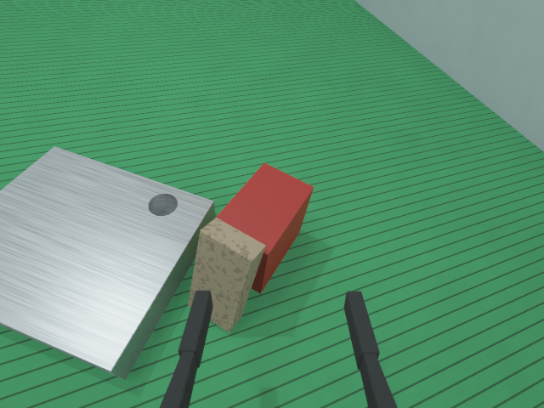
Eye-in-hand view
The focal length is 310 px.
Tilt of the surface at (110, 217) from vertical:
90 degrees
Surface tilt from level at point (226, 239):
18 degrees
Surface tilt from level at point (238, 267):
71 degrees
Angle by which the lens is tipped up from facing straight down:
38 degrees
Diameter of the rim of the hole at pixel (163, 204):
25 mm
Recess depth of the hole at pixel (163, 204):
25 mm
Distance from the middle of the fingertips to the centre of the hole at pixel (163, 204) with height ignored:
140 mm
